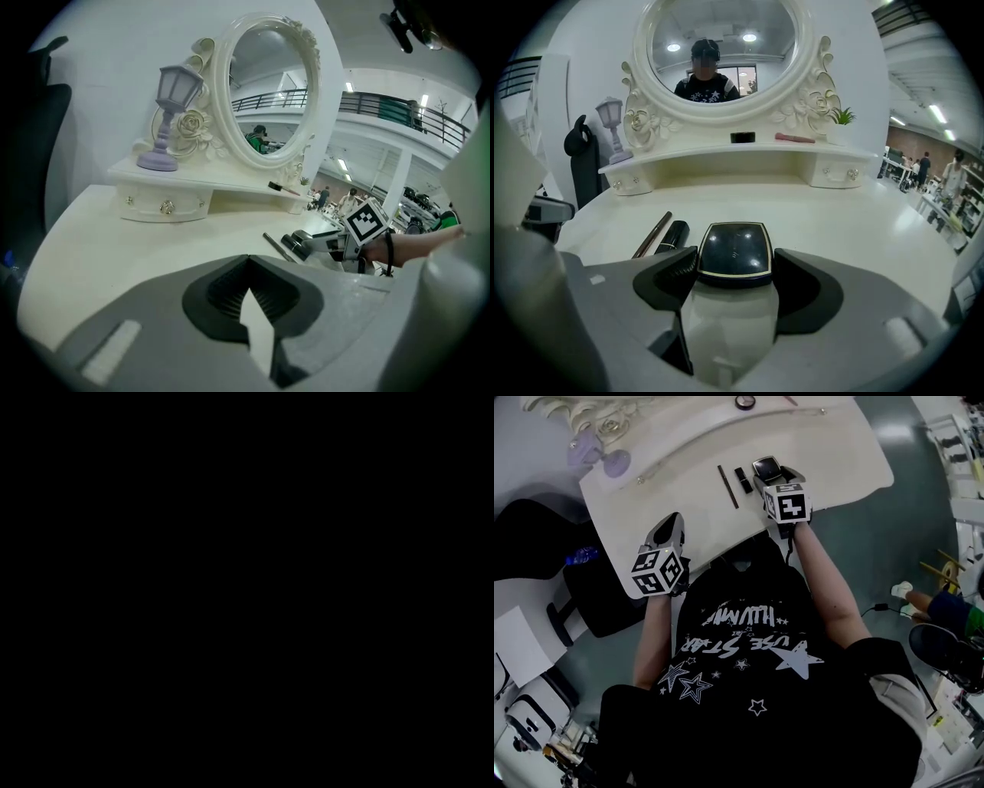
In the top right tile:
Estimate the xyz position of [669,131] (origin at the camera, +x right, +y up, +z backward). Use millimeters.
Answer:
(-194, 175, -277)

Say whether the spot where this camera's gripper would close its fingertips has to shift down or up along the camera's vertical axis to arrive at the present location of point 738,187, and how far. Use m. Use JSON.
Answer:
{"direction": "up", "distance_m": 0.064}

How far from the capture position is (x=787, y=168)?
301mm

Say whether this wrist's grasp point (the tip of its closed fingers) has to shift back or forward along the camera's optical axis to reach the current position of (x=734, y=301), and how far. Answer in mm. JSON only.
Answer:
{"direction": "back", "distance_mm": 31}

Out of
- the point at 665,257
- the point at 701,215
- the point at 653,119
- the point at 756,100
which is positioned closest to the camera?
the point at 665,257

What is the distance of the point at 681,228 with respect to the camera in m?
0.12

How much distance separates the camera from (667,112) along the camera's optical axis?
0.24 m

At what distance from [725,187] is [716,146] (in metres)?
0.09

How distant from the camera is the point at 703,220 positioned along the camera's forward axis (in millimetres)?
164

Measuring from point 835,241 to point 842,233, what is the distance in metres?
0.02

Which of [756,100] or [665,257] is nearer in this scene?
[665,257]

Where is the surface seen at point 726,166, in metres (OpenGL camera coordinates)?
(-0.029, 0.074, -0.314)

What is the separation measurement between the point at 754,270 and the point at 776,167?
10.74 inches

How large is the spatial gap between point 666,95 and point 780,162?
351mm

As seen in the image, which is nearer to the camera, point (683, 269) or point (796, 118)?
point (683, 269)

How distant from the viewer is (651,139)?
0.28 m

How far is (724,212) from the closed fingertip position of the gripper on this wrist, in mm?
76

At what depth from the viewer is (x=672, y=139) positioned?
28.9cm

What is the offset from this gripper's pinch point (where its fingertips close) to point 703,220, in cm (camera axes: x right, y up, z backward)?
(-4.3, 1.3, -5.6)

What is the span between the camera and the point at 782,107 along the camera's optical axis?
240 mm

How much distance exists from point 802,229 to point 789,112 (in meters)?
0.28

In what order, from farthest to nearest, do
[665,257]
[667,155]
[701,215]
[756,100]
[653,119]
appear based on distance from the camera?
[653,119] → [756,100] → [667,155] → [701,215] → [665,257]

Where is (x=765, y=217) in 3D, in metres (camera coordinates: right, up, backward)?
(0.040, -0.035, -0.161)

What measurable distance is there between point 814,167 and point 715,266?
0.794 feet

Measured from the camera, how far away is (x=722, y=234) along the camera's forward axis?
10.1cm

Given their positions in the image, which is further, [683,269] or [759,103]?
[759,103]

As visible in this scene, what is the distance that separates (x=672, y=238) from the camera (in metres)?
0.11
